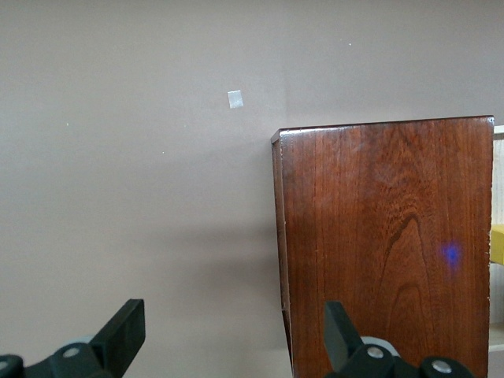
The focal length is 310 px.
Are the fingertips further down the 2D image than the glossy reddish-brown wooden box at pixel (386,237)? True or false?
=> True
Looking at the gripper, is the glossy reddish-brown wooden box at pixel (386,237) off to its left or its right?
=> Right
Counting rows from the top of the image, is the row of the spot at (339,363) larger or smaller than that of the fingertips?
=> Larger
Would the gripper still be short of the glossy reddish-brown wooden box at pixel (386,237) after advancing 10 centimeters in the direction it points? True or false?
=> True
